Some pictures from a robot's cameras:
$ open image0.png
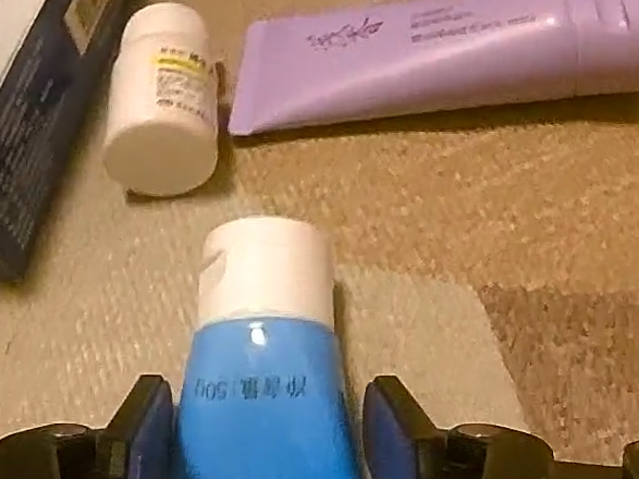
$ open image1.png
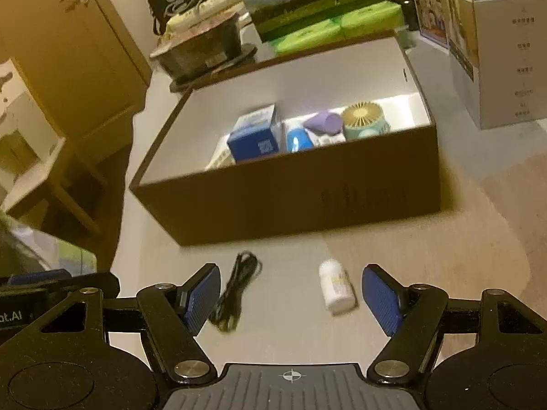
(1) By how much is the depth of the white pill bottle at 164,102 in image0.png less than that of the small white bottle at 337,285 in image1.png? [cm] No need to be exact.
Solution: 12 cm
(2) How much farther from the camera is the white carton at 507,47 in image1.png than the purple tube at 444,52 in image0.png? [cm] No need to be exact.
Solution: 13 cm
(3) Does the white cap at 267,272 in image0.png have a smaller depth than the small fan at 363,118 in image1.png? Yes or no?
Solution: yes
